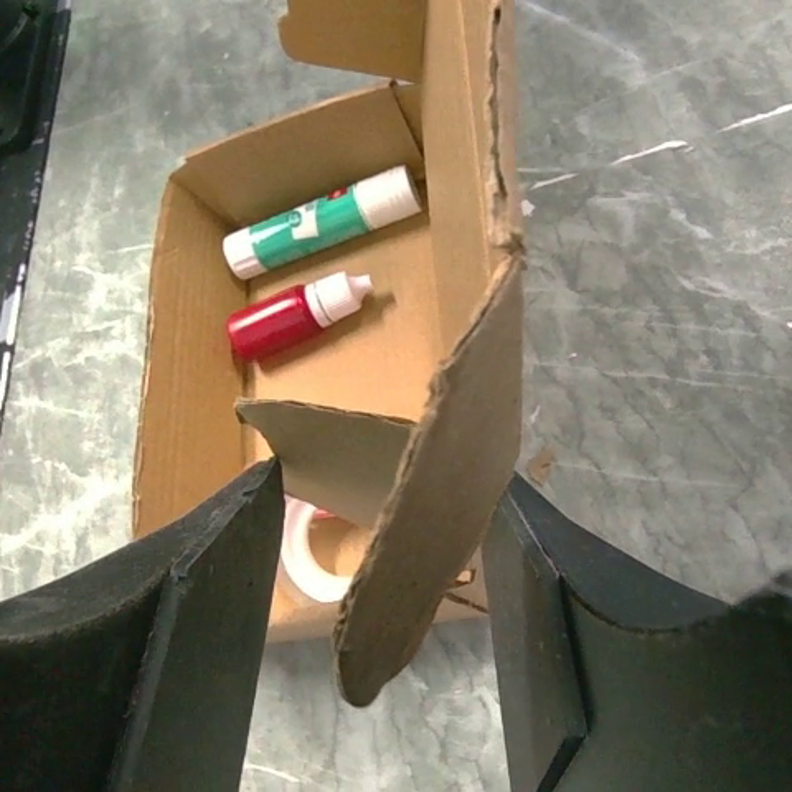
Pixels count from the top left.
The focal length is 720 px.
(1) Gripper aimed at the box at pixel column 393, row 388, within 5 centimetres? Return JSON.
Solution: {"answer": false}
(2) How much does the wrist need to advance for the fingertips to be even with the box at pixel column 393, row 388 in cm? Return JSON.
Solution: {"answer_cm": 9.1}
